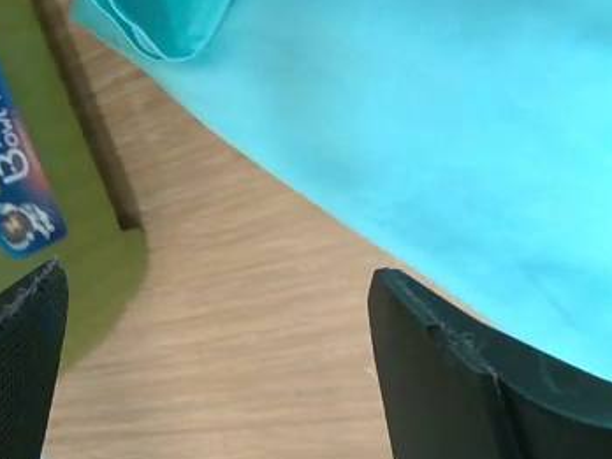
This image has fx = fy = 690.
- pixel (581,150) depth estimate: 298 millimetres
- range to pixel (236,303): 393 millimetres
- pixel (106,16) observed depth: 335 millimetres
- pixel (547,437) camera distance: 73 millimetres
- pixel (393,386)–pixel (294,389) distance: 273 millimetres
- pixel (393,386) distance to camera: 133 millimetres
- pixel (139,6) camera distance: 331 millimetres
